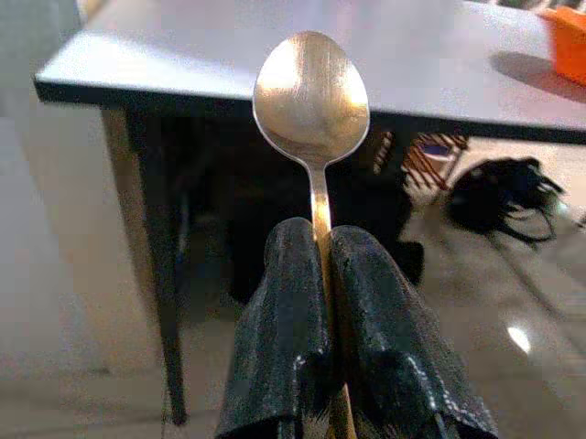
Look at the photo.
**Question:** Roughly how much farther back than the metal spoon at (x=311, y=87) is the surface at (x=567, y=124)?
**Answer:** 238 mm

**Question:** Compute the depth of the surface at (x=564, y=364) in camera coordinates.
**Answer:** 994 mm

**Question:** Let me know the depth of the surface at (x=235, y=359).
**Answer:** 62 mm

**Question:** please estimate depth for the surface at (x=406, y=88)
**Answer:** 375 mm

